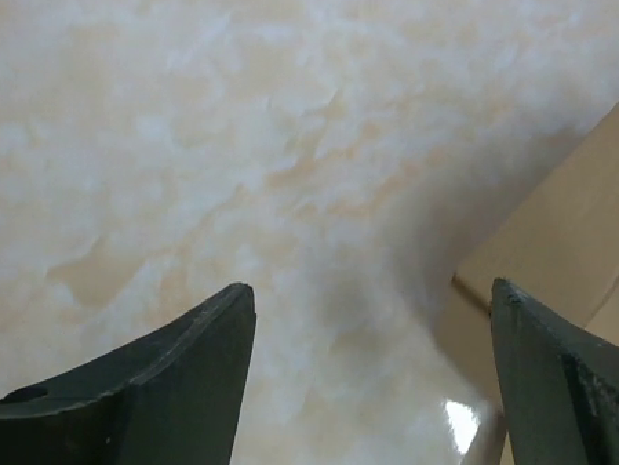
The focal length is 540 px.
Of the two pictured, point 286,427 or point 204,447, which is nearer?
point 204,447

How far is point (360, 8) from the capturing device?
0.327 meters

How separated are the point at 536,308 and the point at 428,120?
21.6 centimetres

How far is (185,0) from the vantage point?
31.0 cm

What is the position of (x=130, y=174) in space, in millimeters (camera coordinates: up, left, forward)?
(29, 89, 279)

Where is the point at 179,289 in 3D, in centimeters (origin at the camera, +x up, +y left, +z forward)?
(-2.7, 6.2, 26.8)

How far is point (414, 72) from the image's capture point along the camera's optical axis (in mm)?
321

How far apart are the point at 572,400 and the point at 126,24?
0.294 meters

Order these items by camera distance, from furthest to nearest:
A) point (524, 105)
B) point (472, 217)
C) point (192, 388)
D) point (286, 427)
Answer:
point (524, 105), point (472, 217), point (286, 427), point (192, 388)

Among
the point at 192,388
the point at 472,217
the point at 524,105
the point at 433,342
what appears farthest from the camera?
the point at 524,105

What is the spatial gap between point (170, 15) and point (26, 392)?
0.270 meters

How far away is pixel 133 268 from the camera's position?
0.267m

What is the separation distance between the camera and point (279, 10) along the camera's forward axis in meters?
0.318

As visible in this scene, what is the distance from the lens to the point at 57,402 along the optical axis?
2.85 inches

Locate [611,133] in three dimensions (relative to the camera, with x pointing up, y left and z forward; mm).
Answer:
(42, -128, 215)

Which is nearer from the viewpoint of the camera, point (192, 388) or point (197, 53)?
point (192, 388)

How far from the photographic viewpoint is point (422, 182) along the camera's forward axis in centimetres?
30.2

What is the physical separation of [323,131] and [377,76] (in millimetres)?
51

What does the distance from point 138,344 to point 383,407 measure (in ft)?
0.620

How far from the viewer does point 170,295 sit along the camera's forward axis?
26.6 cm

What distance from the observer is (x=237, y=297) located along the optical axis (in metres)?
0.139

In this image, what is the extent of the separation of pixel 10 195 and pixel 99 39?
0.094m

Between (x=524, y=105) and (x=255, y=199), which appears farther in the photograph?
(x=524, y=105)
